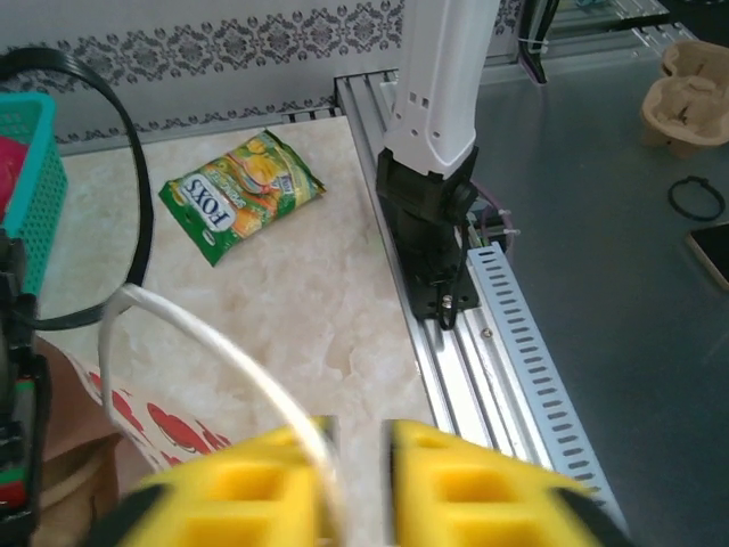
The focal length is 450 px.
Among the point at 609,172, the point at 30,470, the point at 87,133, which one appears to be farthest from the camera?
the point at 87,133

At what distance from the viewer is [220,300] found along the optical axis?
47.9cm

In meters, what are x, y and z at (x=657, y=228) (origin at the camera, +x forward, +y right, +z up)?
(0.521, 0.353, 0.057)

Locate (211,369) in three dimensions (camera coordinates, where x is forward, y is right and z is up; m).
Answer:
(0.438, -0.143, -0.091)

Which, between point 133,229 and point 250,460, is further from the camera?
point 133,229

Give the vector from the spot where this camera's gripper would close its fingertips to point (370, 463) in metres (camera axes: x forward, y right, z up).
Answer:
(0.298, 0.011, -0.129)

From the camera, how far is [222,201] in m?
0.519

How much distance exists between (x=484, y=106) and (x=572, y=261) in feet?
0.890

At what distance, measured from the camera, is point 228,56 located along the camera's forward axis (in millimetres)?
614

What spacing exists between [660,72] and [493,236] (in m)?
0.430

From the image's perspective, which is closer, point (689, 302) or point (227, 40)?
point (689, 302)

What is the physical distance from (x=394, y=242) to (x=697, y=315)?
32.6 centimetres

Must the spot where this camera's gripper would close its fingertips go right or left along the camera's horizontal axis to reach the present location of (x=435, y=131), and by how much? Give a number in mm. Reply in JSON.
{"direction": "right", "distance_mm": 58}

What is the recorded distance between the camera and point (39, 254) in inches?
18.86

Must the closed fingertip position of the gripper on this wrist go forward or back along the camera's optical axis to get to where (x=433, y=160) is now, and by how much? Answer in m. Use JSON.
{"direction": "forward", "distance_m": 0.258}

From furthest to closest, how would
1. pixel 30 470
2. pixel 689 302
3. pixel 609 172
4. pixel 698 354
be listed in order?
pixel 609 172 → pixel 689 302 → pixel 698 354 → pixel 30 470

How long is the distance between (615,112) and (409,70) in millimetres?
467

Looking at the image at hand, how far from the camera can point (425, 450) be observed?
76mm

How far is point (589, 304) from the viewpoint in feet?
1.546

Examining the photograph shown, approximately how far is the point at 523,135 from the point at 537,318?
27.8 cm

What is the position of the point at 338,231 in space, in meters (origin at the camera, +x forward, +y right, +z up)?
(0.524, -0.021, 0.053)

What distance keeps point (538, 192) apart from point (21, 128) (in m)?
0.617

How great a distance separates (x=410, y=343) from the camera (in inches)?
17.73

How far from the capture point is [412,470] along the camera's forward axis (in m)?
0.070

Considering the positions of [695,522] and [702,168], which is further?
[702,168]

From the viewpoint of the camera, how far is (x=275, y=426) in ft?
1.343

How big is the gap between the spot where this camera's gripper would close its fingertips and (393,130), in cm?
30.6
